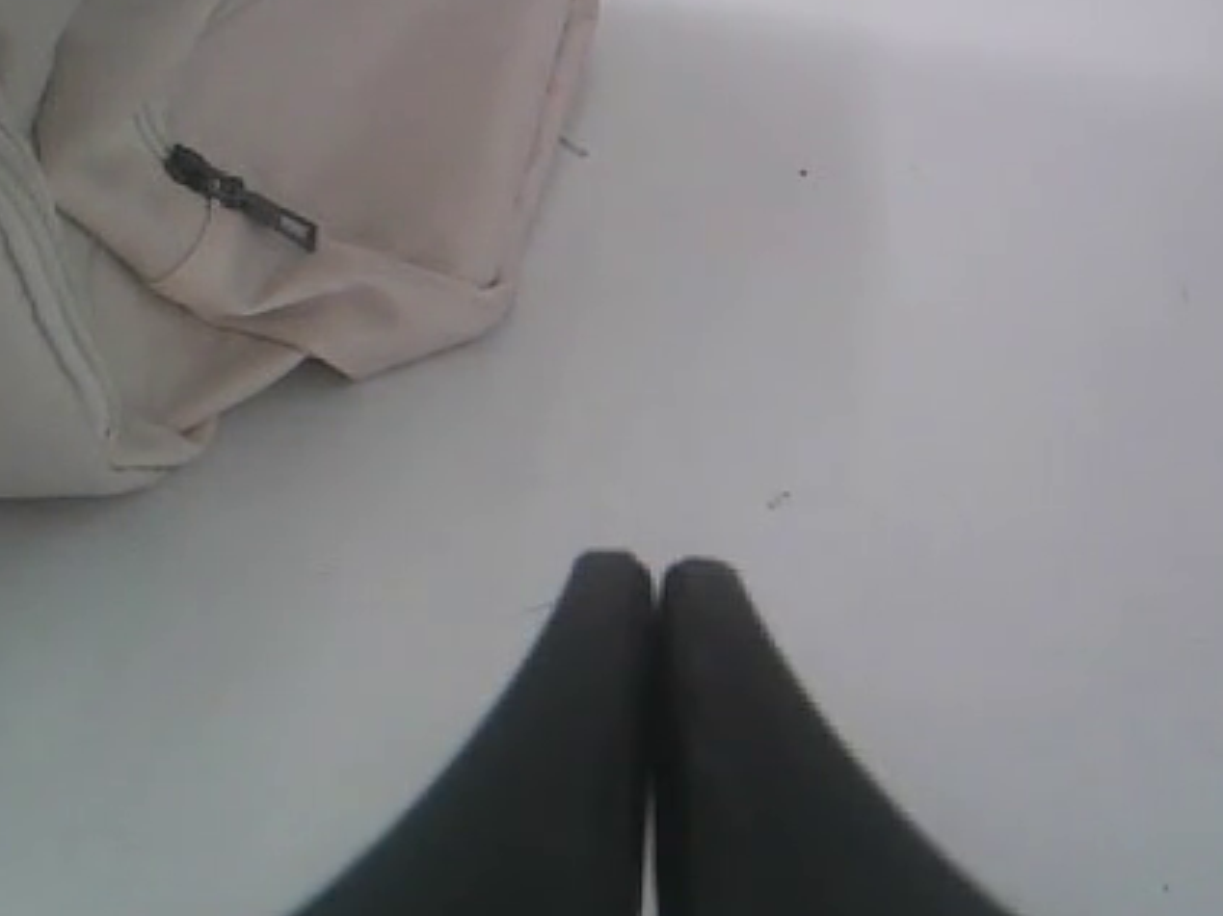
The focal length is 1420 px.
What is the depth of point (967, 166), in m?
0.498
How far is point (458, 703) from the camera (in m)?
0.303
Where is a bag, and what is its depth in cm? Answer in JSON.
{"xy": [169, 13], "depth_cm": 27.7}
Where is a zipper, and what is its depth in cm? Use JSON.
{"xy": [186, 166], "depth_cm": 34.0}
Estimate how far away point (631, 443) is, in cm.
37.4
